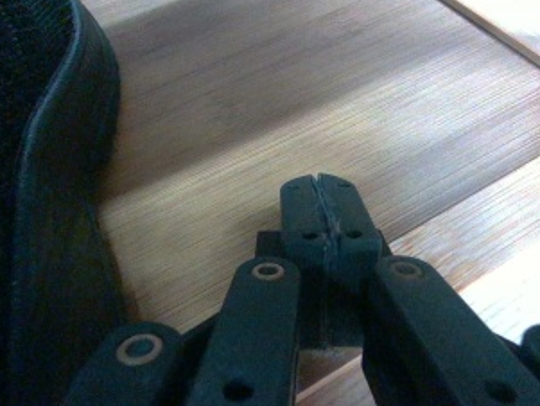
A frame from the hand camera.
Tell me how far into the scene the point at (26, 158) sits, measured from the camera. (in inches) about 3.4 in
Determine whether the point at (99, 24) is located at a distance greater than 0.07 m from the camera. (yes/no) yes
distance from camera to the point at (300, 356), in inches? about 3.3 in
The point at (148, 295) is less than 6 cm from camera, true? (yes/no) no
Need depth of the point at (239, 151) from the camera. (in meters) about 0.135 m
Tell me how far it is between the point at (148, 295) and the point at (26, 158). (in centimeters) about 4.8 cm
